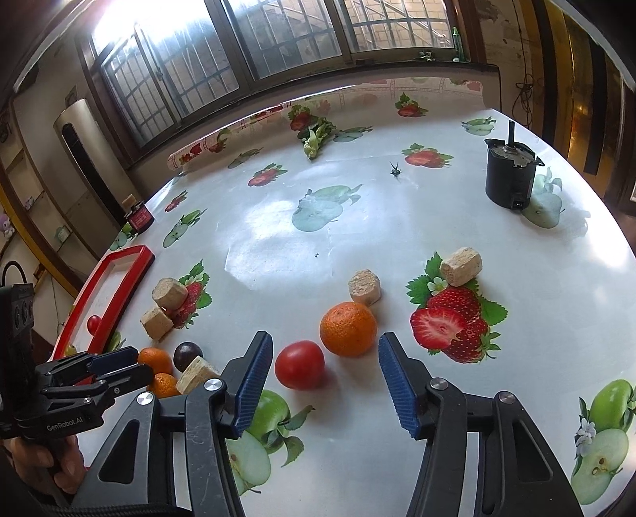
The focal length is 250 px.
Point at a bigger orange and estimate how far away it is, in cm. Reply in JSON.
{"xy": [349, 327], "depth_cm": 14.4}
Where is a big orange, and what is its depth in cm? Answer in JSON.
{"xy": [151, 356], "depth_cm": 17.0}
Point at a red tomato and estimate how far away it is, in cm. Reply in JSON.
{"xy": [299, 367], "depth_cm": 14.0}
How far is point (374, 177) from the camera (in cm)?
30.0
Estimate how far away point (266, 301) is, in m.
0.213
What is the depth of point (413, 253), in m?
0.203
